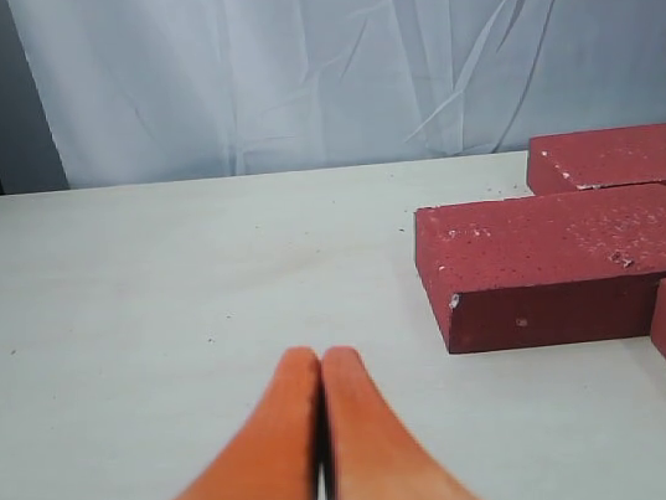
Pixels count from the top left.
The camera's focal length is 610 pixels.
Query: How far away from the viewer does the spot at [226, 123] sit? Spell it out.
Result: Seventy-two centimetres
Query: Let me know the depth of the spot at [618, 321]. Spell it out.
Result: Forty-one centimetres
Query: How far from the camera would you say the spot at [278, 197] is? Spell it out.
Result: Sixty-four centimetres
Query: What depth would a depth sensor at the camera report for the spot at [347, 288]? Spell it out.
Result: Forty-nine centimetres
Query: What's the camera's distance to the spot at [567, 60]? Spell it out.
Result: Sixty-nine centimetres
